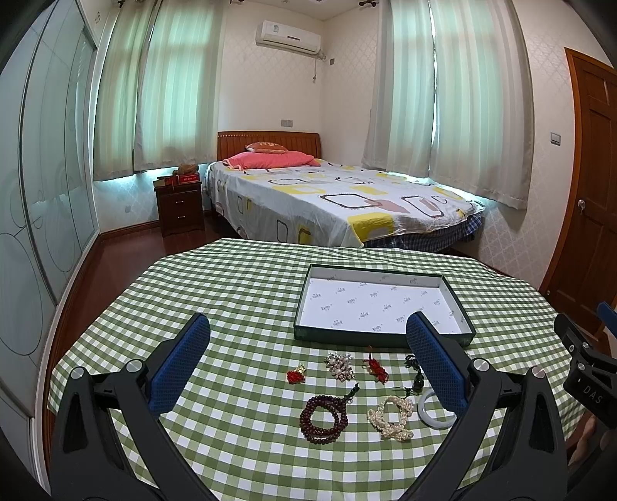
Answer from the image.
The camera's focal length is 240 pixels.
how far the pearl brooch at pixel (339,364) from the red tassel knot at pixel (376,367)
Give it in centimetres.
Best guess: 5.5 centimetres.

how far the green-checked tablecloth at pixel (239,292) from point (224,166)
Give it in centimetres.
Best guess: 199.0 centimetres.

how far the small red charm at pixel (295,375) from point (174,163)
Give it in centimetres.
Best guess: 245.1 centimetres.

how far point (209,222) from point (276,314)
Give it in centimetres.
Best guess: 219.9 centimetres.

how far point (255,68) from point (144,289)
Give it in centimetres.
Best guess: 280.4 centimetres.

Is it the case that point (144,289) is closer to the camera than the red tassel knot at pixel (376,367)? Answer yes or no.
no

